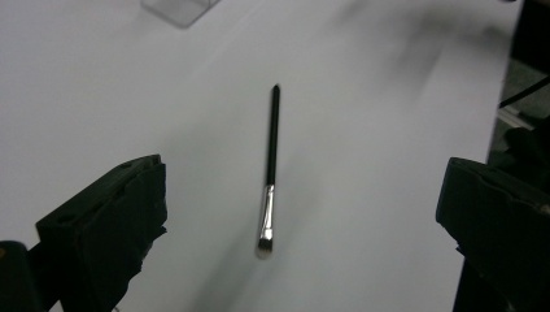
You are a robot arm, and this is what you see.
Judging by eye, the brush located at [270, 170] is 9.2 in from the camera.
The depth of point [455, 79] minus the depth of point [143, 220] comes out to 9.6 in.
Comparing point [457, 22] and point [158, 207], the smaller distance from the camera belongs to point [158, 207].
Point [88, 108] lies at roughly 9.2 in from the camera.
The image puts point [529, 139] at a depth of 12.1 in.
